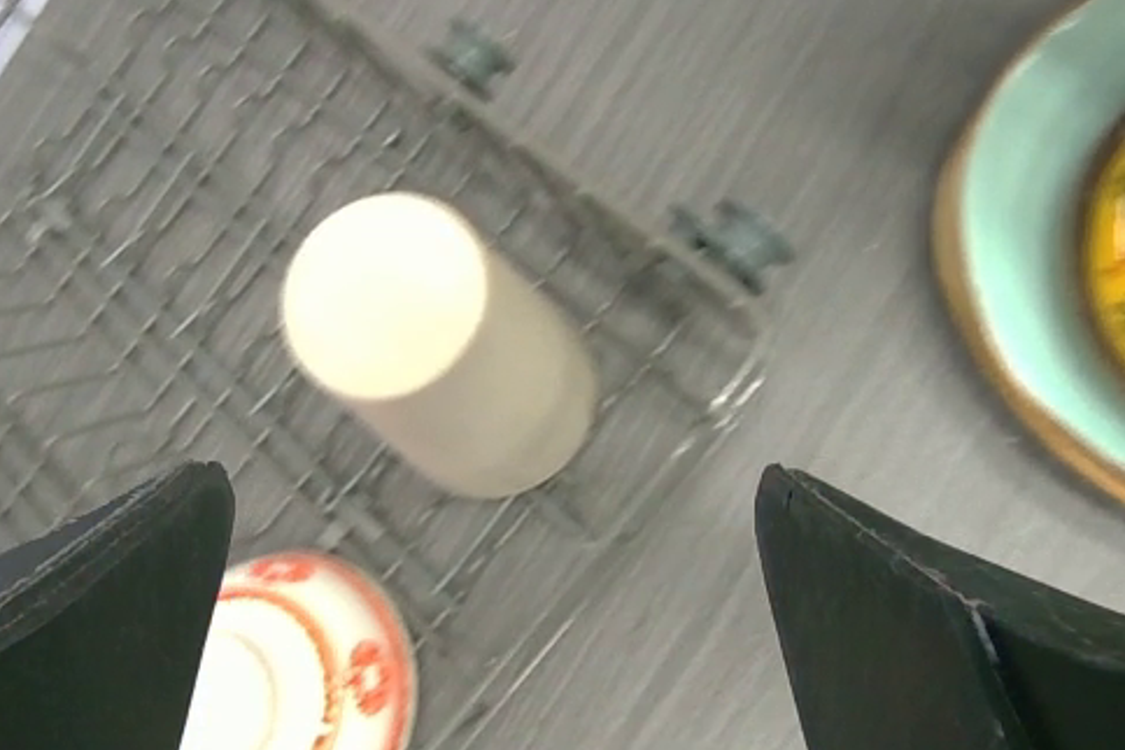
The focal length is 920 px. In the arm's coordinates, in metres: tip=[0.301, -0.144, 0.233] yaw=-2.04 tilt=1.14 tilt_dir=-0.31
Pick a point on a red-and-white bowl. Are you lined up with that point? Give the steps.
Red-and-white bowl: pixel (306, 688)
Where the gripper would land, going straight down: (674, 548)
Offset right in the image: about -0.126 m
Offset up in the image: about -0.049 m
Image right, in the arm's axes = (cos(yaw), sin(yaw)) = (cos(-2.04), sin(-2.04)) = (-0.452, -0.892)
Image up, in the arm's axes = (-sin(yaw), cos(yaw)) = (0.892, -0.452)
Move = offset right * image right + offset up * image up = -0.126 * (-0.452, -0.892) + (-0.049) * (0.892, -0.452) = (0.013, 0.135) m
New position = tip + move = (0.301, -0.144) + (0.013, 0.135) = (0.314, -0.009) m
Distance to move = sqrt(0.013^2 + 0.135^2) = 0.136 m
Lined up (within 0.02 m)? 0.136 >= 0.02, so no
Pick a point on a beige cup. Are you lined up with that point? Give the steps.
Beige cup: pixel (408, 320)
Where the gripper would land, going straight down: (674, 548)
Offset right in the image: about -0.050 m
Offset up in the image: about 0.055 m
Image right, in the arm's axes = (cos(yaw), sin(yaw)) = (cos(-2.04), sin(-2.04)) = (-0.452, -0.892)
Image up, in the arm's axes = (-sin(yaw), cos(yaw)) = (0.892, -0.452)
Move = offset right * image right + offset up * image up = -0.050 * (-0.452, -0.892) + 0.055 * (0.892, -0.452) = (0.072, 0.020) m
New position = tip + move = (0.301, -0.144) + (0.072, 0.020) = (0.373, -0.124) m
Distance to move = sqrt(0.072^2 + 0.020^2) = 0.075 m
Lined up (within 0.02 m)? 0.075 >= 0.02, so no
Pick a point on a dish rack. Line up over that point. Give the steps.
Dish rack: pixel (57, 331)
Where the gripper would land, going straight down: (674, 548)
Offset right in the image: about -0.300 m
Offset up in the image: about 0.110 m
Image right, in the arm's axes = (cos(yaw), sin(yaw)) = (cos(-2.04), sin(-2.04)) = (-0.452, -0.892)
Image up, in the arm's axes = (-sin(yaw), cos(yaw)) = (0.892, -0.452)
Move = offset right * image right + offset up * image up = -0.300 * (-0.452, -0.892) + 0.110 * (0.892, -0.452) = (0.234, 0.218) m
New position = tip + move = (0.301, -0.144) + (0.234, 0.218) = (0.535, 0.074) m
Distance to move = sqrt(0.234^2 + 0.218^2) = 0.320 m
Already lined up (within 0.02 m)? 0.320 >= 0.02, so no
